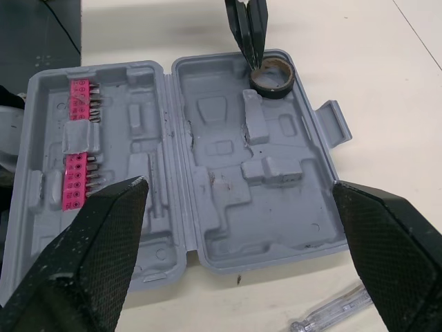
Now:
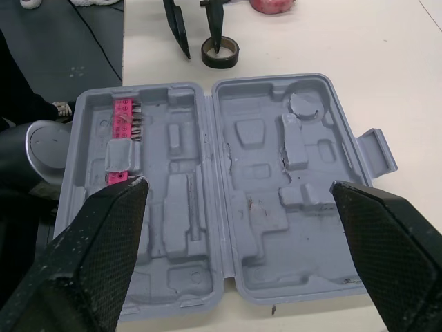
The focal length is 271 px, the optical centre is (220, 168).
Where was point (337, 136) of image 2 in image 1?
[297, 110]
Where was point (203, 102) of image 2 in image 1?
[163, 80]
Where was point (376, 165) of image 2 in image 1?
[332, 136]
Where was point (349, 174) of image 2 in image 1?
[309, 146]
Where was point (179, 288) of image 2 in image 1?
[144, 264]
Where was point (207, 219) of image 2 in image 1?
[169, 196]
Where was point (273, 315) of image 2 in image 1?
[238, 284]
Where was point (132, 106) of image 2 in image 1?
[90, 87]
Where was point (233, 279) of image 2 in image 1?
[195, 251]
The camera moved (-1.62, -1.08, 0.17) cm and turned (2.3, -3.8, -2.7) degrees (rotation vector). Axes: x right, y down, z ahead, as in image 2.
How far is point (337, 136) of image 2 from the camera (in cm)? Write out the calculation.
In image 1: (297, 110)
Lens distortion: small
Without the rotation = (297, 110) rotated by (-2.3, 3.8, 2.7) degrees = (319, 124)
Disparity in x = 319 − 337 = -18 px
Pixels from centre = 319 − 220 = 99 px
Depth = (focal length × move right − pixels from centre × move ahead) ÷ disparity = (271 × (-1.62) − 99 × 0.17) ÷ (-18) = (-439.02 − 16.83) ÷ (-18) = -455.85 ÷ (-18) = 25.3 cm
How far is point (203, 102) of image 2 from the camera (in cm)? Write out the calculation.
In image 1: (163, 80)
Lens distortion: small
Without the rotation = (163, 80) rotated by (-2.3, 3.8, 2.7) degrees = (186, 91)
Disparity in x = 186 − 203 = -17 px
Pixels from centre = 186 − 220 = -34 px
Depth = (focal length × move right − pixels from centre × move ahead) ÷ disparity = (271 × (-1.62) − (-34) × 0.17) ÷ (-17) = (-439.02 − (-5.78)) ÷ (-17) = -433.24 ÷ (-17) = 25.5 cm
